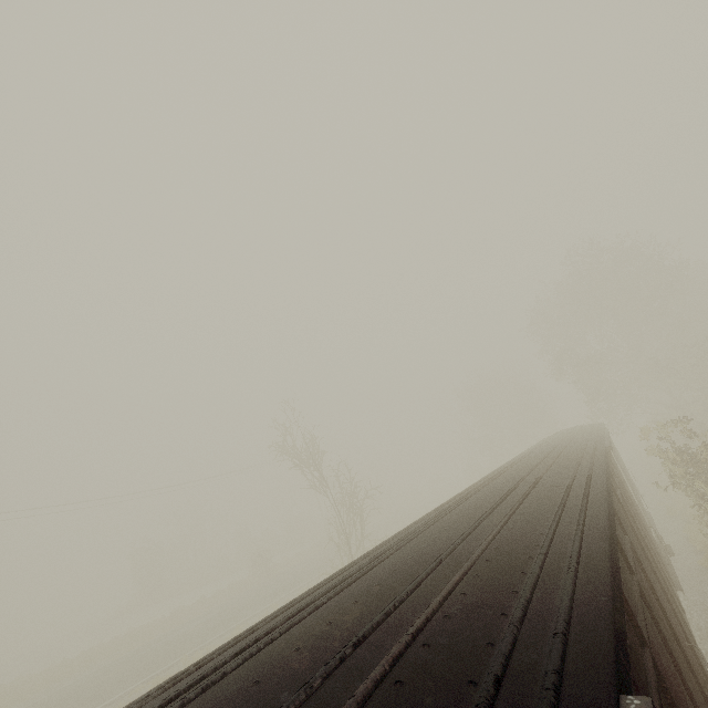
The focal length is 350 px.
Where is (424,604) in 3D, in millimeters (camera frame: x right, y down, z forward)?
(502, 1792, 2531)

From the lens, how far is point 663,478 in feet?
82.8

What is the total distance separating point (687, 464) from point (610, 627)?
13383 millimetres

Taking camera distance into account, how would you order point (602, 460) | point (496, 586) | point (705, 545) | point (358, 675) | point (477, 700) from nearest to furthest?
point (477, 700)
point (358, 675)
point (496, 586)
point (602, 460)
point (705, 545)

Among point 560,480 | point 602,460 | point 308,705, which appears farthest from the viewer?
point 602,460

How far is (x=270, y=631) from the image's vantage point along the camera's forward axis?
115 inches

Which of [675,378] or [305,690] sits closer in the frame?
[305,690]

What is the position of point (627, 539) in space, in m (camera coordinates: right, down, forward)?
(3.58, 2.42, 4.63)

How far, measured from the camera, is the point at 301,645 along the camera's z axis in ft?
7.71

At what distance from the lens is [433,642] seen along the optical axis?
207 cm

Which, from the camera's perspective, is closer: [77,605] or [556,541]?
[556,541]

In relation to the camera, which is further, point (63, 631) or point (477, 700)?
point (63, 631)

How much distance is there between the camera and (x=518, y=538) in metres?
3.57

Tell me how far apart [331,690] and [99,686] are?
1036 inches

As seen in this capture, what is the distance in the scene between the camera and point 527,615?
2203 millimetres

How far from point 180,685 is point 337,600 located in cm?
126

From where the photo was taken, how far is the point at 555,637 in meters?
1.92

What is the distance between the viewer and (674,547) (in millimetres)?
14172
